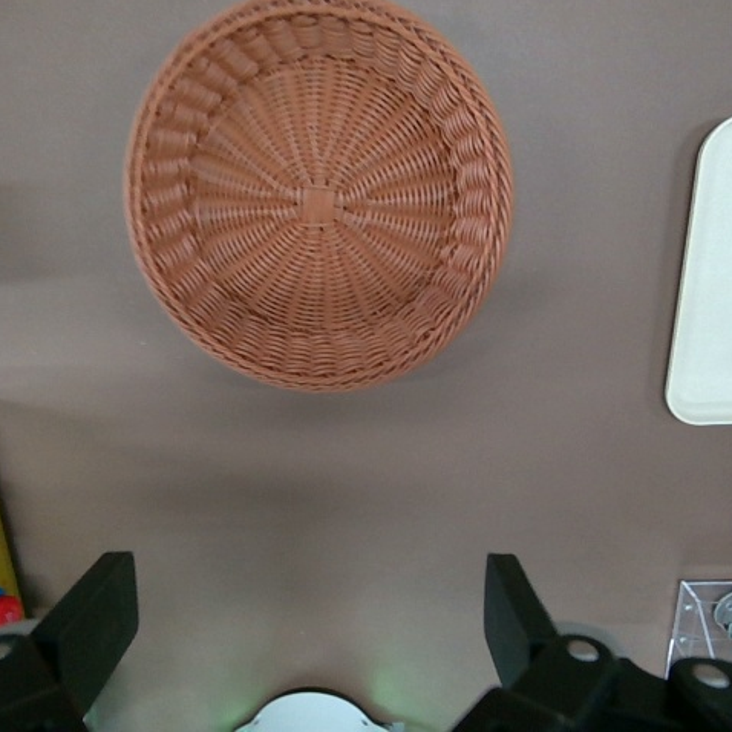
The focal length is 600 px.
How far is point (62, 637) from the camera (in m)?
0.112
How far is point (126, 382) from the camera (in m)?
0.555
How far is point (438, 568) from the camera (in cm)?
61.4
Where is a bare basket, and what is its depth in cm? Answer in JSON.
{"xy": [173, 150], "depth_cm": 46.2}
